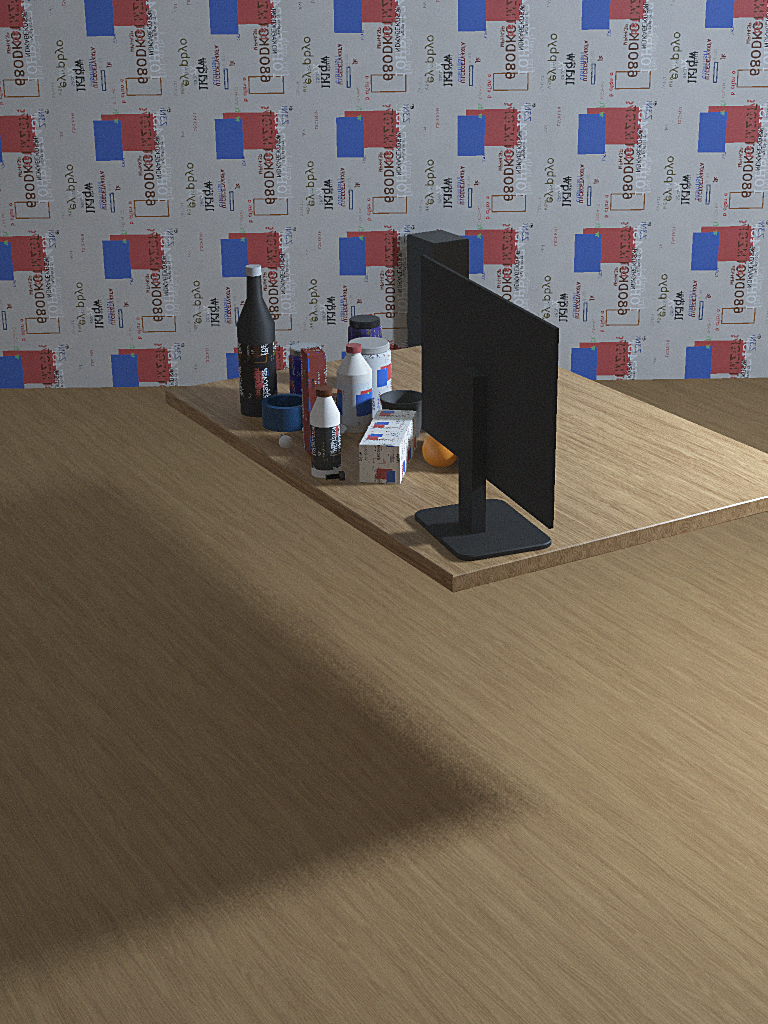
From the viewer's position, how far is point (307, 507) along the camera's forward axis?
4.655 m

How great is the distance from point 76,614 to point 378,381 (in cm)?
114.1

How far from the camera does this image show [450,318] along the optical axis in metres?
2.772

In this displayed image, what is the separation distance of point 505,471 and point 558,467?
0.439 meters

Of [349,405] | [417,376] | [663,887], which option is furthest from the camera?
[417,376]

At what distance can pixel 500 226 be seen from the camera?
18.124ft

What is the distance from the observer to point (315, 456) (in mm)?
3024

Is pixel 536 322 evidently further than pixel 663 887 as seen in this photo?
No

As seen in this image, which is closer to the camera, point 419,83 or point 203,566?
point 203,566

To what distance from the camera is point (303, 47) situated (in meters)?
5.304

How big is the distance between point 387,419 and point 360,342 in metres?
0.269

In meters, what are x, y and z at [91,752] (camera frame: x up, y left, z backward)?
(-0.491, 0.598, -3.408)

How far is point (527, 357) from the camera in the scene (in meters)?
2.513

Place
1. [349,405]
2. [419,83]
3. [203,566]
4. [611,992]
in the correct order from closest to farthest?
[611,992] < [349,405] < [203,566] < [419,83]

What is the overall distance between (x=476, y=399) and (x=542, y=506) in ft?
0.766

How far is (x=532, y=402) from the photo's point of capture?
99.20 inches

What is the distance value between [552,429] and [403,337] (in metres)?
3.229

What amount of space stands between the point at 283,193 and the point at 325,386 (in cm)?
261.2

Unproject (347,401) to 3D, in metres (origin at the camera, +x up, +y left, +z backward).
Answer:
(0.215, 0.071, -3.244)

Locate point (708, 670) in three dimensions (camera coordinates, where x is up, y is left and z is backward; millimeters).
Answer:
(-353, -722, -3713)

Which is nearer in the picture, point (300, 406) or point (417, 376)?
point (300, 406)

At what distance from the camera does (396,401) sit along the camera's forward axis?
128.32 inches

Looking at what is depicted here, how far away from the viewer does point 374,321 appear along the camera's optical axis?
3.472 meters
